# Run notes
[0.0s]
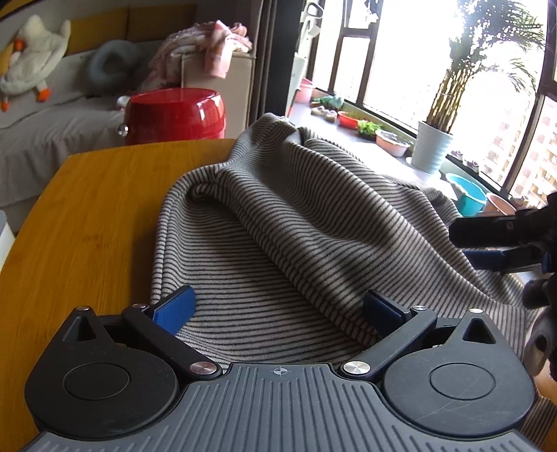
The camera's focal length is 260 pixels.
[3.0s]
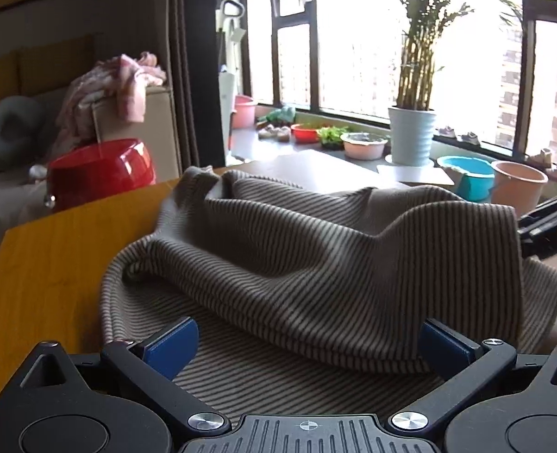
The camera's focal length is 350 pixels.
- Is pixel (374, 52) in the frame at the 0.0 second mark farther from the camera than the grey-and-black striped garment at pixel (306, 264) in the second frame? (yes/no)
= Yes.
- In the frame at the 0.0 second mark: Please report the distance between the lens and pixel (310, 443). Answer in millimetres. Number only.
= 37
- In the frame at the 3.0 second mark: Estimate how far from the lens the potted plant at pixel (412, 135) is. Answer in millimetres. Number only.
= 1879
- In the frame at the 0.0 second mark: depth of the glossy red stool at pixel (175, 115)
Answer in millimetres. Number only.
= 470
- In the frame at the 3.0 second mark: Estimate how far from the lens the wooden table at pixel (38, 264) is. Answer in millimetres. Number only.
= 310
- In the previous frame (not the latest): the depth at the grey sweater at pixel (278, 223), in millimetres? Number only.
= 176
